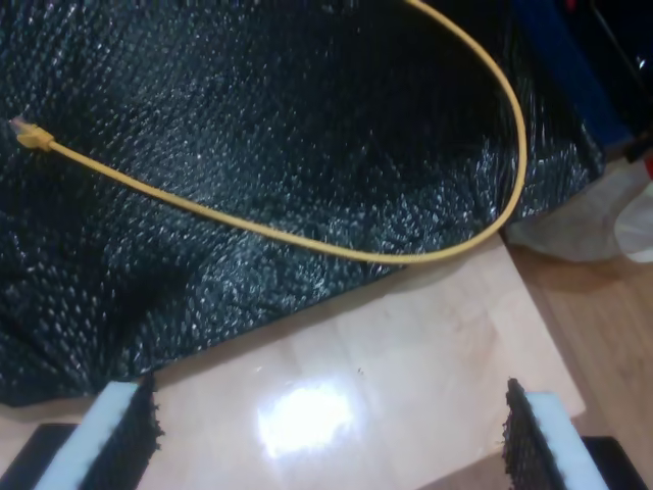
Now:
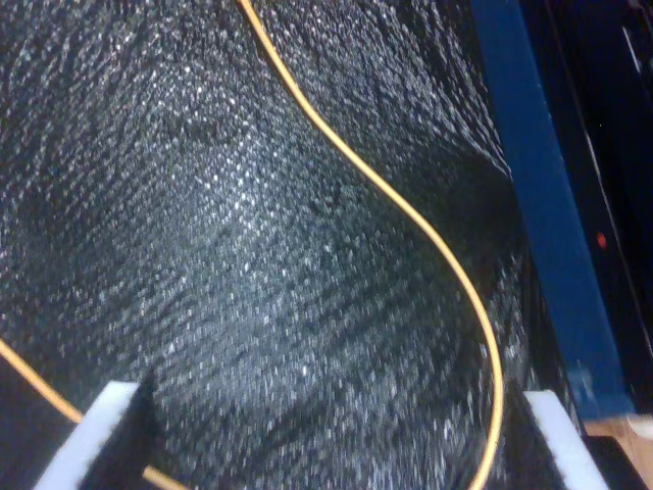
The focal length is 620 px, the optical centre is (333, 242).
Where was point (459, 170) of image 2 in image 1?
out of view
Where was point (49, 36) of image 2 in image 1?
out of view
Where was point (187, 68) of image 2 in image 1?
out of view
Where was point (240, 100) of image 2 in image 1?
out of view
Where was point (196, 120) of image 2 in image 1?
out of view
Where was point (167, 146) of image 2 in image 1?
out of view
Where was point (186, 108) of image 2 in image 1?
out of view
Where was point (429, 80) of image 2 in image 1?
out of view
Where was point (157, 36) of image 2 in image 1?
out of view
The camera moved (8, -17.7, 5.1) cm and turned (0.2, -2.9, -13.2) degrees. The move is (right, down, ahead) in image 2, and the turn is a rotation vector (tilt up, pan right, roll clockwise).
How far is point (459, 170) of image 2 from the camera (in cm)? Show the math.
In image 1: out of view, so can't triangulate
Depth ≈ 53.5 cm
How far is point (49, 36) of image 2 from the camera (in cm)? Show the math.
In image 1: out of view, so can't triangulate
Depth ≈ 51.0 cm
